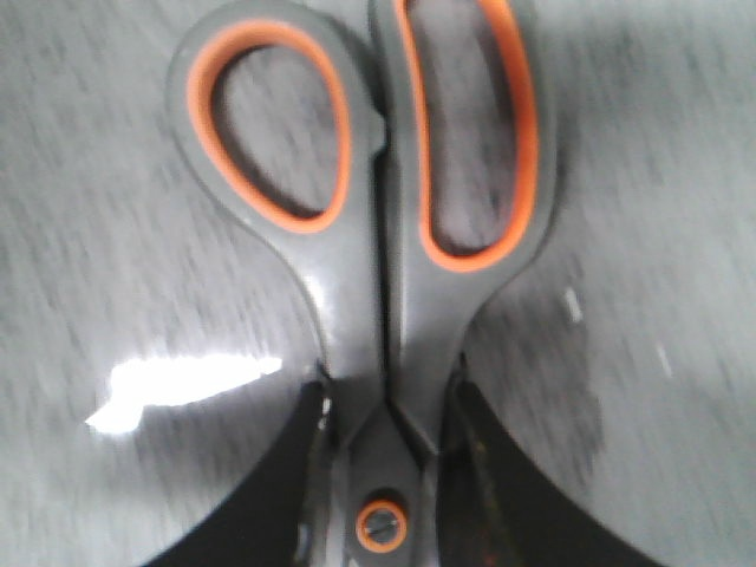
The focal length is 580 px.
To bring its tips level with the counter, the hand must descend 0.019 m.
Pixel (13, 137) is 0.000 m above the counter.
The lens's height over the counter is 0.135 m.
